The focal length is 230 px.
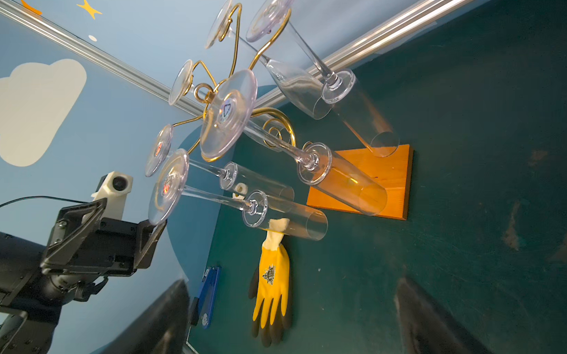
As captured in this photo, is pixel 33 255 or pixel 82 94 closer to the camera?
pixel 33 255

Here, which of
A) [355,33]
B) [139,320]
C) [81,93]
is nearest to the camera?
[139,320]

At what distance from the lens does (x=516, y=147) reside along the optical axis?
305 mm

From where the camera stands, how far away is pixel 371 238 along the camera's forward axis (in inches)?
16.37

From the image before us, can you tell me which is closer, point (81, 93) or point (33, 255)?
point (33, 255)

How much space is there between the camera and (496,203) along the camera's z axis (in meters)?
0.305

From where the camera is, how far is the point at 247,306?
604 mm

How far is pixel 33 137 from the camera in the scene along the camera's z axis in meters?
0.622

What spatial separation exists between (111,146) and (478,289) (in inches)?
36.48

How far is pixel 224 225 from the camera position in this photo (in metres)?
0.818

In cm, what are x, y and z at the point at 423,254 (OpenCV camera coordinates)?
(20.9, 10.6, 35.0)

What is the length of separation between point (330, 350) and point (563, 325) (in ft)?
0.982

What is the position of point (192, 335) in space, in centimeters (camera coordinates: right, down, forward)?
(-27.8, 45.1, 75.1)

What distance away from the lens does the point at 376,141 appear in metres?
0.347

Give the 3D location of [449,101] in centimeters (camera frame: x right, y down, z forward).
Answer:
(28.3, -12.1, 38.5)

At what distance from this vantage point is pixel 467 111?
359mm

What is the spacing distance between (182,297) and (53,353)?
0.844 m

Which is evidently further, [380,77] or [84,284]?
[380,77]

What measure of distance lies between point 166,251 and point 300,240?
0.525m

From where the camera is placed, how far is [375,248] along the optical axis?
40.5 centimetres

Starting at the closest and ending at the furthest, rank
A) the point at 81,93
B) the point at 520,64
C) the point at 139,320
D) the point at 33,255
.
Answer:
1. the point at 139,320
2. the point at 33,255
3. the point at 520,64
4. the point at 81,93

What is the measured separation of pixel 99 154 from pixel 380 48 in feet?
2.705

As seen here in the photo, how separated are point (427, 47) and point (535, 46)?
0.537ft
